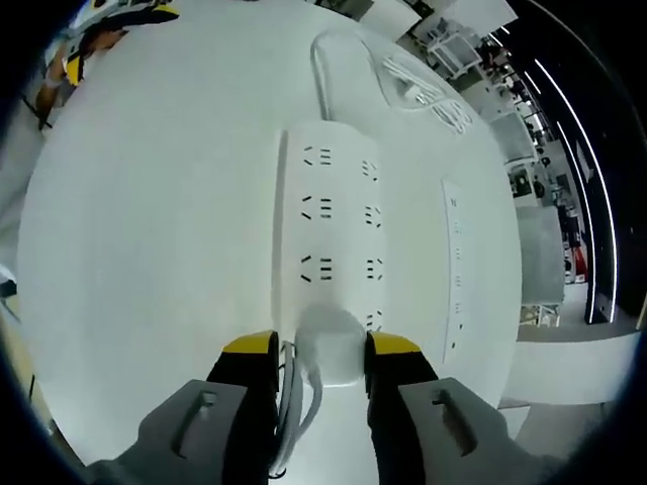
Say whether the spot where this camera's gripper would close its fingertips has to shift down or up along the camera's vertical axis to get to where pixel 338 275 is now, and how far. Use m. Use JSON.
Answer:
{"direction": "up", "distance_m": 0.030}

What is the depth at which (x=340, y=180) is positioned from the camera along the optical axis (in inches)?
6.55

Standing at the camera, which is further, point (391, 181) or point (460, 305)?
point (460, 305)

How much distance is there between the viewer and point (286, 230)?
6.19 inches

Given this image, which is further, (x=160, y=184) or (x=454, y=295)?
(x=454, y=295)

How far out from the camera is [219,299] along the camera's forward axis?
142mm

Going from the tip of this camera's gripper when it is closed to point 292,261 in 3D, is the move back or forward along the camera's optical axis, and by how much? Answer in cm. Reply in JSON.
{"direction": "forward", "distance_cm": 2.2}

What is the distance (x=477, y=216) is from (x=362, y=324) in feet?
1.17

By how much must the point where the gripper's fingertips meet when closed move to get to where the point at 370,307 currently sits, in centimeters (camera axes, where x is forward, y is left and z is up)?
(3.5, -2.7, 0.2)

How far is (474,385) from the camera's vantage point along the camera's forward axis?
30.9 centimetres

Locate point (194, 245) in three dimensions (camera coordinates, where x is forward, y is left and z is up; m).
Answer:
(0.139, 0.096, -0.003)

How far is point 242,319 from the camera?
14.7 cm

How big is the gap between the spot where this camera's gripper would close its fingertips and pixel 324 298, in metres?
0.03

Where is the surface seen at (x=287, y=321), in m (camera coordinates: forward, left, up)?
(0.146, 0.026, -0.059)

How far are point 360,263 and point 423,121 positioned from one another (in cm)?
30.3

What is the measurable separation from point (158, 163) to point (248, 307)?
142mm

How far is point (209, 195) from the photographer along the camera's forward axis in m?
0.15

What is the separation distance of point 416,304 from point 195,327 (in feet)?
0.75

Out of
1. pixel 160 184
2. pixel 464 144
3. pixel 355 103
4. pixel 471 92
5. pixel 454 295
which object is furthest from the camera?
pixel 471 92

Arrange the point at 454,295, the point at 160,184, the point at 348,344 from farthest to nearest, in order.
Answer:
the point at 454,295, the point at 160,184, the point at 348,344

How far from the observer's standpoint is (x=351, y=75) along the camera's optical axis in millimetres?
242

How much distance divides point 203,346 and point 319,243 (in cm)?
12.1

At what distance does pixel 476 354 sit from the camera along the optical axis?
1.012 feet

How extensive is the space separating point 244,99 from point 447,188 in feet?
1.03

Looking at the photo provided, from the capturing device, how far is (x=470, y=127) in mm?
448

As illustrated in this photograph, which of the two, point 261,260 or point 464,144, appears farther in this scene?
point 464,144

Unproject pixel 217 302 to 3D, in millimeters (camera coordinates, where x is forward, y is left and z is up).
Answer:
(141, 79, -46)
